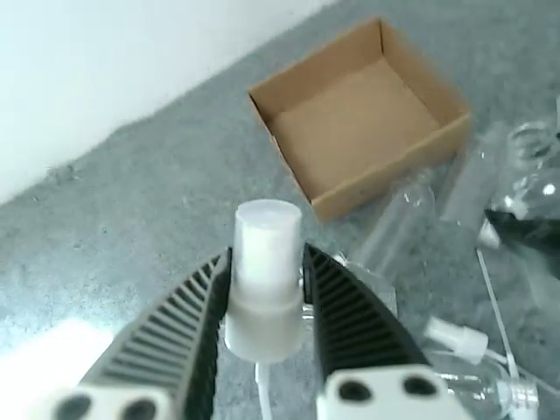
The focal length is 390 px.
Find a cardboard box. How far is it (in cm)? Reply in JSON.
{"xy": [359, 115], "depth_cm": 44.0}
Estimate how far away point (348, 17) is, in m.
0.52
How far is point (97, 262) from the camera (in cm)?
45.5
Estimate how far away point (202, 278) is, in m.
0.11
